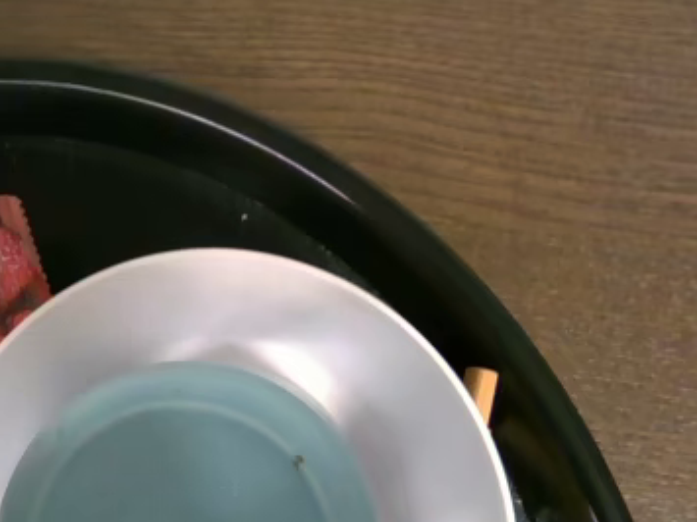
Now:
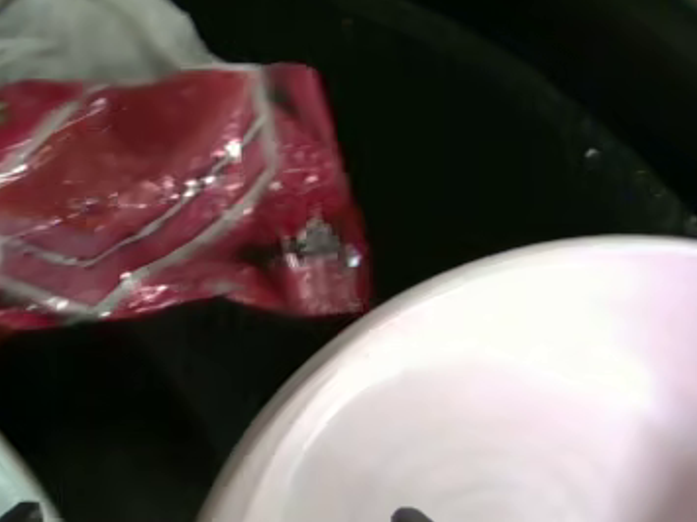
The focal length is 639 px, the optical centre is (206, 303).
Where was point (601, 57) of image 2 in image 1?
[225, 156]
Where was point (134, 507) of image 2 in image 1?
out of view
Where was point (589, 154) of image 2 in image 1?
[244, 217]
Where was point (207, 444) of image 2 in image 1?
hidden
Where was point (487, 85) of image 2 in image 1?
[169, 187]
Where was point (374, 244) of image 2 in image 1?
hidden
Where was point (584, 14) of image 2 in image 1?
[202, 133]
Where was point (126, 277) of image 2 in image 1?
out of view
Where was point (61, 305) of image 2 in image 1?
out of view
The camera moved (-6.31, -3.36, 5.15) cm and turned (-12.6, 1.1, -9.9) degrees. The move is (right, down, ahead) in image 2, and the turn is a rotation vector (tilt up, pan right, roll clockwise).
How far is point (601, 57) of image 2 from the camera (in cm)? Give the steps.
Match in image 1: (225, 156)
Lens distortion: small
Without the rotation = (225, 156) rotated by (12.6, -1.1, 9.9) degrees = (253, 3)
Shift in x = 253 - 601 = -348 px
Pixels from centre = 253 - 206 = 47 px
Depth = (focal length * move right - pixels from centre * move ahead) / shift = (639 * (-6.31) - 47 * 5.15) / (-348) = (-4032.09 - 242.05) / (-348) = -4274.14 / (-348) = 12.3 cm
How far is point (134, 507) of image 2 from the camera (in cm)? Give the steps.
Match in image 1: out of view, so can't triangulate
Estimated depth: about 13.5 cm
